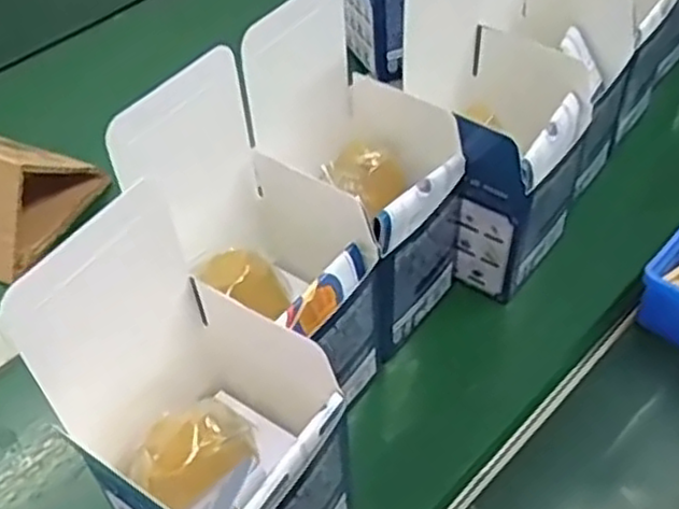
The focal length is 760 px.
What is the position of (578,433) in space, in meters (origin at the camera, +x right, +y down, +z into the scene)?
(0.125, 0.094, 0.393)

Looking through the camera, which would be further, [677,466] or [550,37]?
[550,37]

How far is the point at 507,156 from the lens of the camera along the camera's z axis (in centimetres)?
39.6

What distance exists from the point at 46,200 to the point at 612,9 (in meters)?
0.39

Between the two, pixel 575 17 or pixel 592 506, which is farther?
pixel 575 17

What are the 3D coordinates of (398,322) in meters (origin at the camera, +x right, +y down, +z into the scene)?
(0.034, 0.039, 0.436)

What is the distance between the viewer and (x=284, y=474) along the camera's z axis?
288mm

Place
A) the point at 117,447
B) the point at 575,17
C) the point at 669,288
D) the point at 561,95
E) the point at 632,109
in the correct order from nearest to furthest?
the point at 117,447
the point at 669,288
the point at 561,95
the point at 575,17
the point at 632,109

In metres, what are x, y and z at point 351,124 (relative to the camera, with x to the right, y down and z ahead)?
(0.007, -0.075, 0.442)

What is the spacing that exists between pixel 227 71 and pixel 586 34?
27.2cm

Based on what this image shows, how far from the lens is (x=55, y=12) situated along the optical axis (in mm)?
734

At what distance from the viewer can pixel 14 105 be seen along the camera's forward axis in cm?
69.2

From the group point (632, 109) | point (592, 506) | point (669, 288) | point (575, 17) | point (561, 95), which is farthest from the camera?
point (632, 109)

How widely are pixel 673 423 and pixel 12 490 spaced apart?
35.5cm

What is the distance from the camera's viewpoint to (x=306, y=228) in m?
0.43

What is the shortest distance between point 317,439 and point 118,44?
1.765 feet

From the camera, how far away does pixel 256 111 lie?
14.90 inches

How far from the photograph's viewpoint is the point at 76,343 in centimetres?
28.4

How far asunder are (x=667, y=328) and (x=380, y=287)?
171mm

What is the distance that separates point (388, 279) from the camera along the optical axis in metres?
0.40

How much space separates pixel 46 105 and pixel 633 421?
572 millimetres

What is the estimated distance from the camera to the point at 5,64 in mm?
692

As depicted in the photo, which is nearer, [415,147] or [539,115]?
[415,147]
